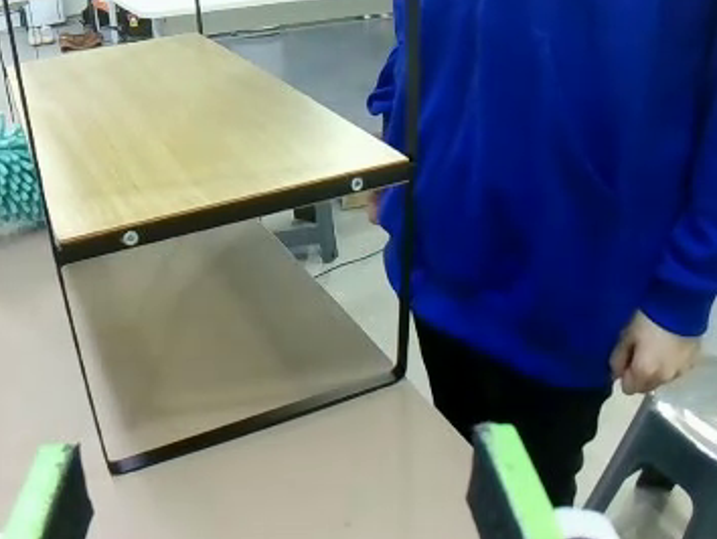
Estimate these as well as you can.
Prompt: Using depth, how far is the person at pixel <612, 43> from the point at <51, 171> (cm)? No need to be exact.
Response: 37

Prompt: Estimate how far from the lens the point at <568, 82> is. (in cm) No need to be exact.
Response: 48

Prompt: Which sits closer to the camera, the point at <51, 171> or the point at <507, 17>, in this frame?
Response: point at <51, 171>

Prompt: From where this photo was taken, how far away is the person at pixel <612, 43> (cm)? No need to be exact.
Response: 45

